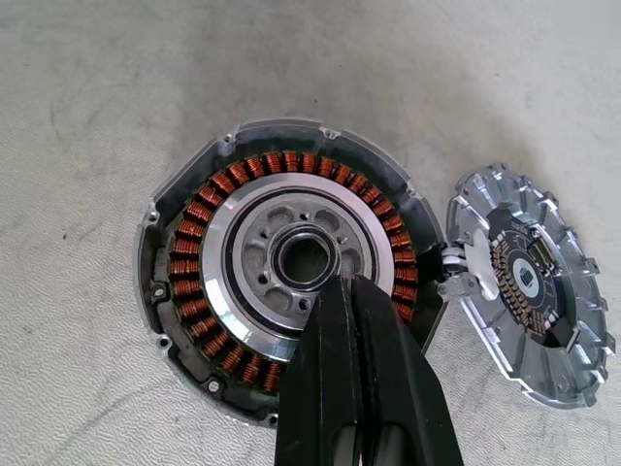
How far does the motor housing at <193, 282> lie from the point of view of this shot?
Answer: 10.6 centimeters
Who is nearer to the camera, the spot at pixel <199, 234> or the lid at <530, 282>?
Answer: The spot at pixel <199, 234>
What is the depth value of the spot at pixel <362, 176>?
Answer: 12.7 centimeters
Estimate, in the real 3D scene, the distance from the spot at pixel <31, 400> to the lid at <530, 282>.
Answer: 16.3 centimeters
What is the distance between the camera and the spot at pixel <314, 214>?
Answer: 11.6 centimeters
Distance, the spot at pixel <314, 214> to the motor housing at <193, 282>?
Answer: 4.0 centimeters
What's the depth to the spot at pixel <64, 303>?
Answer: 10.7 centimeters
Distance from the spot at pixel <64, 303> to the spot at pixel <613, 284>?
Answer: 21.5 centimeters
